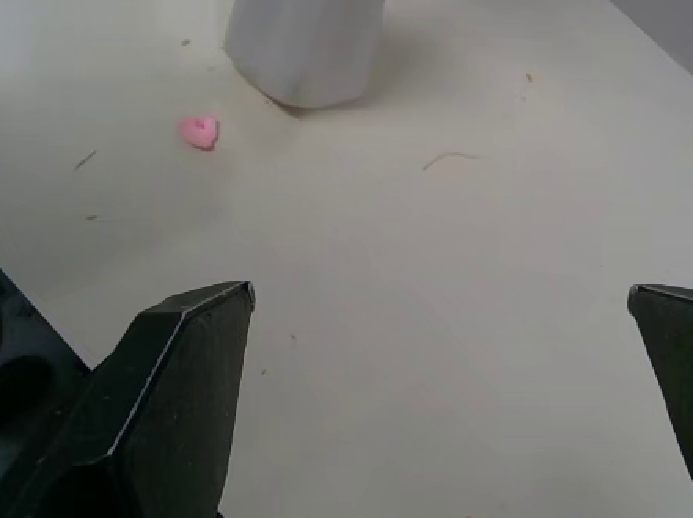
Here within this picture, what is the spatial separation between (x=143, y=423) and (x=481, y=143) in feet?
0.98

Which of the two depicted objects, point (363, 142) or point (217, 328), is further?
point (363, 142)

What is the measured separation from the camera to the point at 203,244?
274 millimetres

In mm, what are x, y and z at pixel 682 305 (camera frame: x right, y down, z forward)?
(48, 7, 86)

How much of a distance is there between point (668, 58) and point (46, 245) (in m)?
0.40

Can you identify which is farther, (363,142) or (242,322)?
(363,142)

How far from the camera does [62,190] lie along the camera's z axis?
0.27 meters

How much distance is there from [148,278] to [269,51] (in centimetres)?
11.6

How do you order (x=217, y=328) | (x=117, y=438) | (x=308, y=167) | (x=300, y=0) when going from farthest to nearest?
(x=308, y=167) → (x=300, y=0) → (x=217, y=328) → (x=117, y=438)

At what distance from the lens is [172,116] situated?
29.7 centimetres

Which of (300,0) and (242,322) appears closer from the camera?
(242,322)

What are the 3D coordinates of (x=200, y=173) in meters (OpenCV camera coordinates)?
(-0.066, -0.039, 0.288)

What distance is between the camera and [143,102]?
0.970 ft

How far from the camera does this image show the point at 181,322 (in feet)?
0.25

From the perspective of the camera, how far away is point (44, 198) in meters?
0.27

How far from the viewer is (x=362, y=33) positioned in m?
0.28

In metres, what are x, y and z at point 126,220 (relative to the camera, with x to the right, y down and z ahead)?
(-0.092, -0.016, 0.270)

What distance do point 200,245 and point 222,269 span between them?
14mm

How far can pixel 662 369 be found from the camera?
0.09 m

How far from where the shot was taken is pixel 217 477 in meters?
0.09

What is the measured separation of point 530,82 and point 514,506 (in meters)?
0.24

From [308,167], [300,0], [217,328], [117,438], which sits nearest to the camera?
[117,438]

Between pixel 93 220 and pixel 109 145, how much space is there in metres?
0.04
